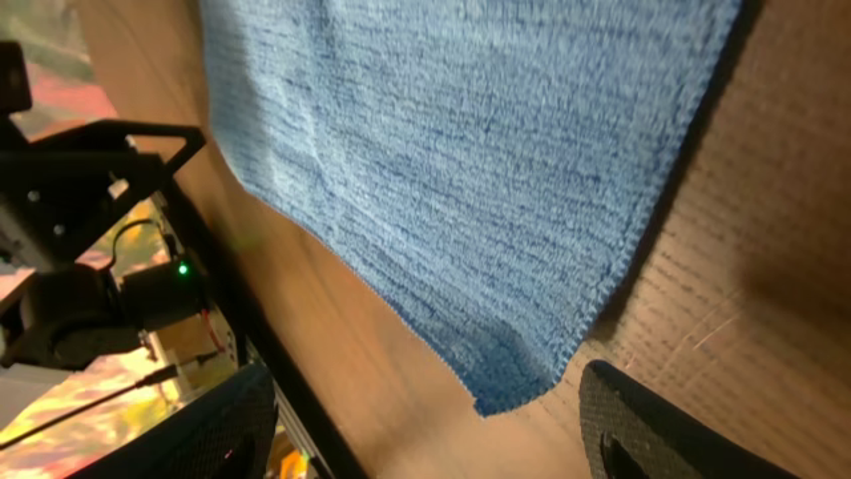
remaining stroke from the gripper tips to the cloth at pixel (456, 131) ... 7.5 cm.
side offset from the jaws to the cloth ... 1.1 cm to the right.
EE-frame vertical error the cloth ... 4.3 cm up.
